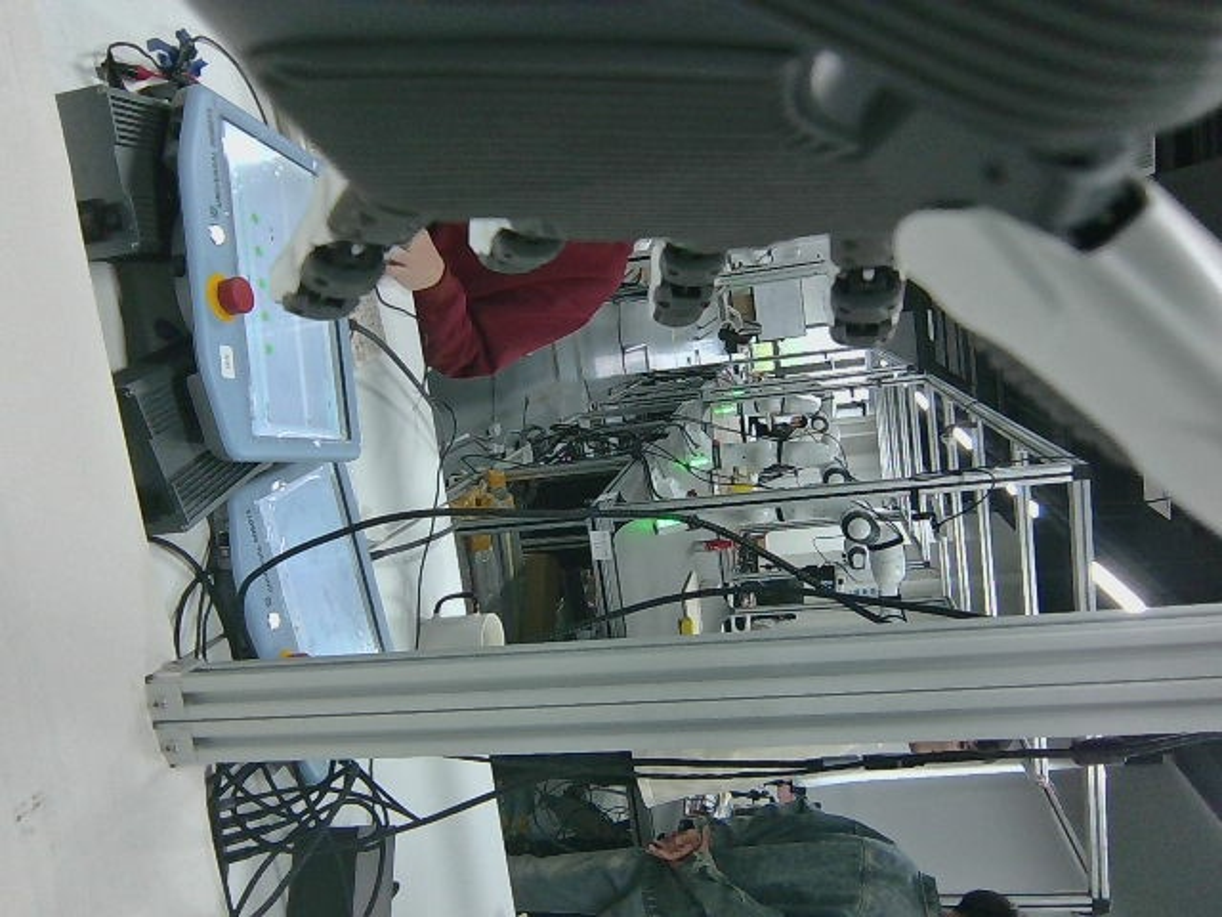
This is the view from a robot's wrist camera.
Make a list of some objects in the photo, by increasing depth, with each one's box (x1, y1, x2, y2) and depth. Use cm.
blue tablet control panel: [178, 86, 359, 462], 73.1 cm
blue tablet control panel: [227, 462, 388, 659], 88.9 cm

